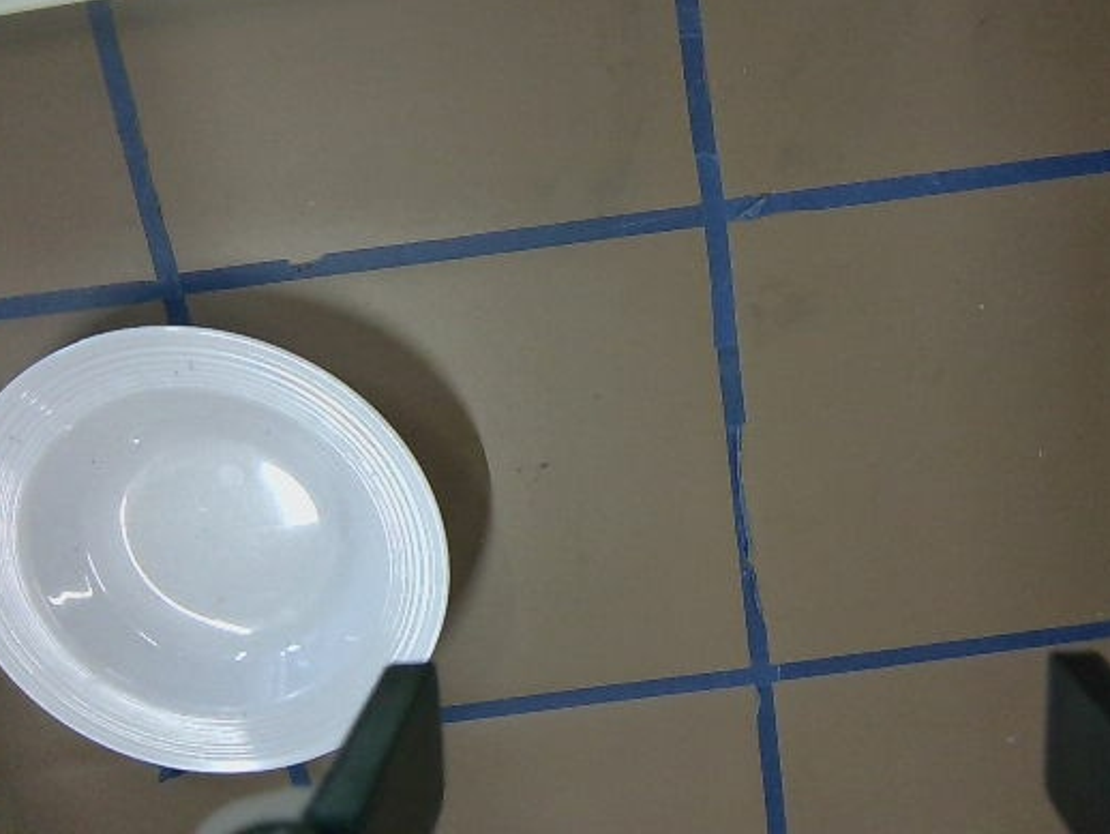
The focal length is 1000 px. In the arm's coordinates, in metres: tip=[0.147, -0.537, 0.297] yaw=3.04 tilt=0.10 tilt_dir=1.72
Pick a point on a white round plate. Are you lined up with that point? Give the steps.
White round plate: pixel (213, 549)
Going straight down, the gripper lands at: (671, 308)
Error right in the picture ~ -0.221 m
Error up in the picture ~ -0.110 m
Picture right, in the arm's axes = (cos(yaw), sin(yaw)) = (cos(3.04), sin(3.04)) = (-0.995, 0.101)
Picture up, in the arm's axes = (-sin(yaw), cos(yaw)) = (-0.101, -0.995)
Move = error right * picture right + error up * picture up = -0.221 * (-0.995, 0.101) + (-0.110) * (-0.101, -0.995) = (0.231, 0.087) m
Target = tip + move = (0.147, -0.537) + (0.231, 0.087) = (0.378, -0.450) m
Length of the move = sqrt(0.231**2 + 0.087**2) = 0.247 m
Lined up (within 0.02 m)? 0.247 >= 0.02, so no
